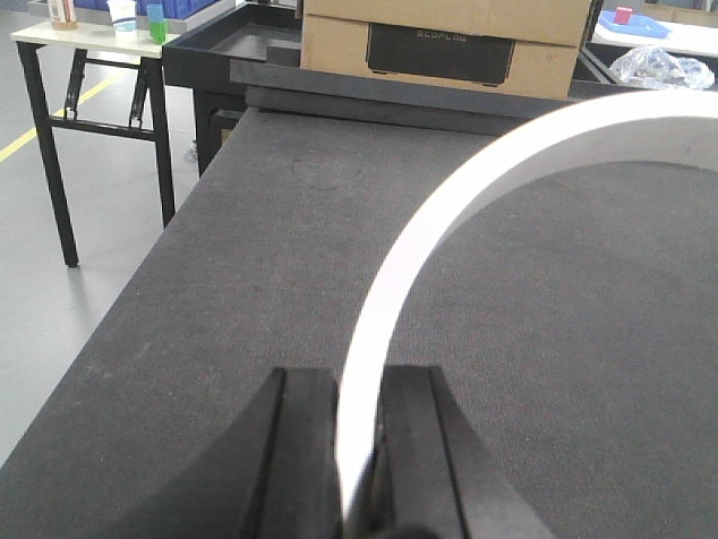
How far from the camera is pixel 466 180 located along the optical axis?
0.113 m

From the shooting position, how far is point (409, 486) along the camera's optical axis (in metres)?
0.075

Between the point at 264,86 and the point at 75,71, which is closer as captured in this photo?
the point at 264,86

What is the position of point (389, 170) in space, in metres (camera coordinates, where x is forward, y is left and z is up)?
(0.861, -0.047, 0.155)

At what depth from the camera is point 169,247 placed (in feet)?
2.083

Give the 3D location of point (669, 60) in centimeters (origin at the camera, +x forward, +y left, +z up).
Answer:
(168.0, -93.4, 63.0)

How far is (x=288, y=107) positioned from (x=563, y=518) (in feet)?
2.684

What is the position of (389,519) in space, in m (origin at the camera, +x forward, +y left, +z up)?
(0.075, -0.004, -0.033)

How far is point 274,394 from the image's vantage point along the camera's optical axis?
95mm

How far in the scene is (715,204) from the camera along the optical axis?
0.862 meters

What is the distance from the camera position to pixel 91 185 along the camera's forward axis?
2.282m

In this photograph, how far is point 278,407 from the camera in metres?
0.092

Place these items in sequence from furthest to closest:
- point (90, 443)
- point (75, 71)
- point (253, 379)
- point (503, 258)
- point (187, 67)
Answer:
1. point (75, 71)
2. point (187, 67)
3. point (503, 258)
4. point (253, 379)
5. point (90, 443)

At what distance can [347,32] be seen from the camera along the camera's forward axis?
3.123 ft

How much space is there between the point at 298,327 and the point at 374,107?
58.4 cm

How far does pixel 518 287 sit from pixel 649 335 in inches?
5.37

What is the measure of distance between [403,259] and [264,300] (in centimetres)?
47.2

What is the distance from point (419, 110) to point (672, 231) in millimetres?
453

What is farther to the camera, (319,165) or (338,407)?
(319,165)

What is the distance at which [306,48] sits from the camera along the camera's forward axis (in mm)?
949

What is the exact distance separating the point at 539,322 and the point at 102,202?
6.628ft

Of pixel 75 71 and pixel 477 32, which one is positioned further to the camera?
pixel 75 71

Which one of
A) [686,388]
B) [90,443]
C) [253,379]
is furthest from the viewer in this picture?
[686,388]
